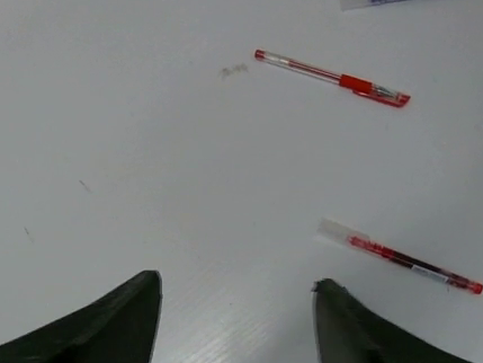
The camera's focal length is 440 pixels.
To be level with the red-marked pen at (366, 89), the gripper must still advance 280 mm.
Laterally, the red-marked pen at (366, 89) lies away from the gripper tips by 109 mm right.
